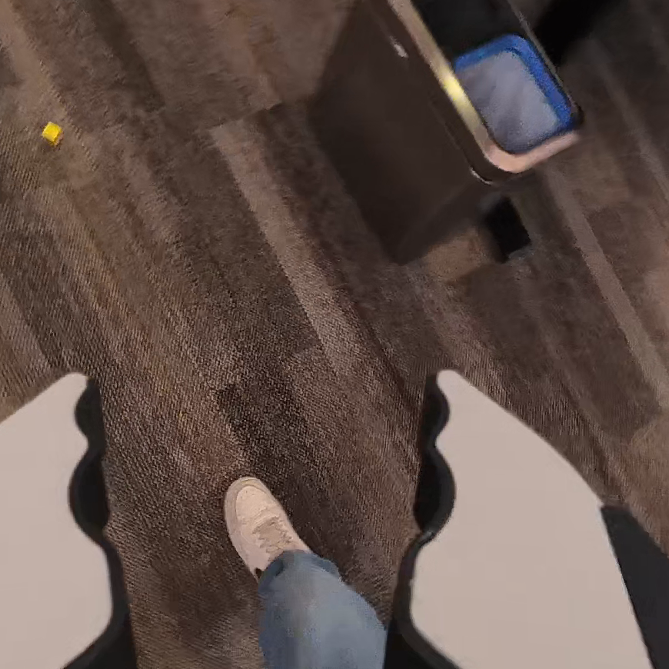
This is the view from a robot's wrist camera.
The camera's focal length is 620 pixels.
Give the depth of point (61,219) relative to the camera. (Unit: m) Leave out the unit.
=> 1.185
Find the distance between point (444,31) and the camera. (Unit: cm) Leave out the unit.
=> 116.8
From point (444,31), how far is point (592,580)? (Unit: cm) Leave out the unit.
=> 122.2
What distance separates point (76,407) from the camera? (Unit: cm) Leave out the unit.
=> 10.6
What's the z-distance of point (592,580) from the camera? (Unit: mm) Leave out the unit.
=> 78
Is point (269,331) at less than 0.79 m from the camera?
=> No.
